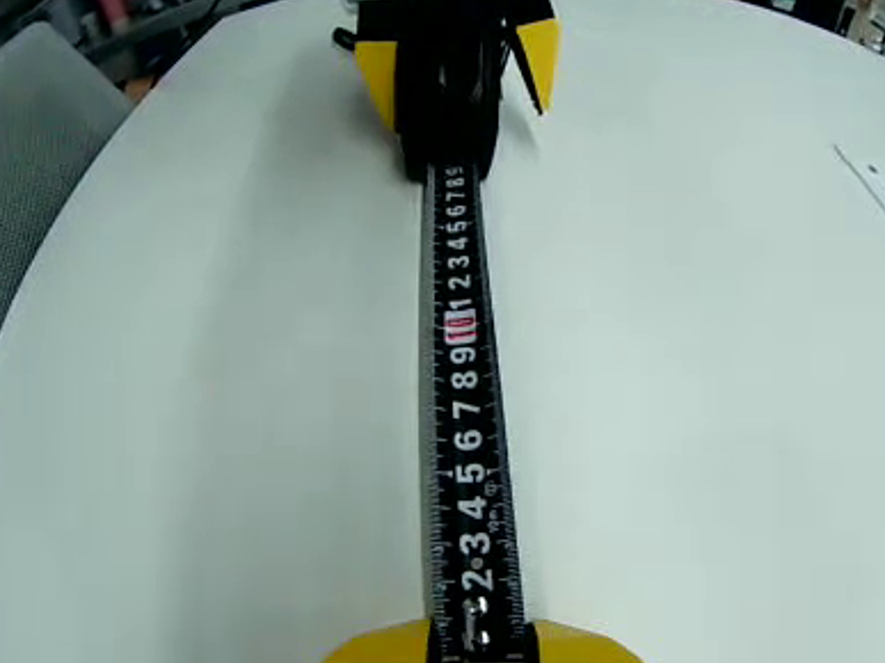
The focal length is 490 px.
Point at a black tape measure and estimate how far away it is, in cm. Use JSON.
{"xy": [476, 609], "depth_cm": 11.6}
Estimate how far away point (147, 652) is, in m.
0.116
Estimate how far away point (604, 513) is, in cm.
14.2
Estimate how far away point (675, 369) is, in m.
0.165
